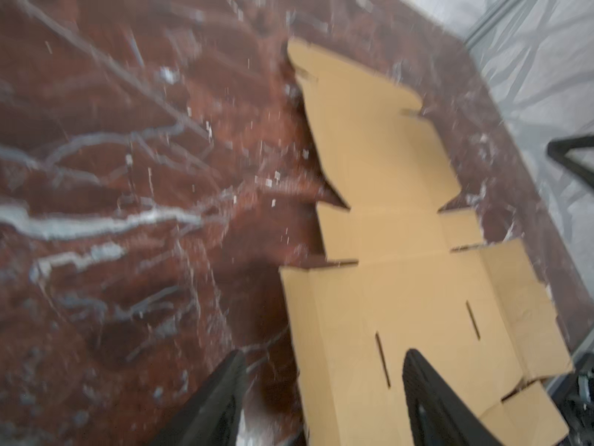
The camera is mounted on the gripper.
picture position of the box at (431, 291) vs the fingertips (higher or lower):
Higher.
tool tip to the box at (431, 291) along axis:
14.5 centimetres.
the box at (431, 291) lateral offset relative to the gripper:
Right: 11.6 centimetres.
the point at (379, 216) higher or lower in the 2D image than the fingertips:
Higher.
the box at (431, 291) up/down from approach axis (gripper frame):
Down: 9.4 centimetres.
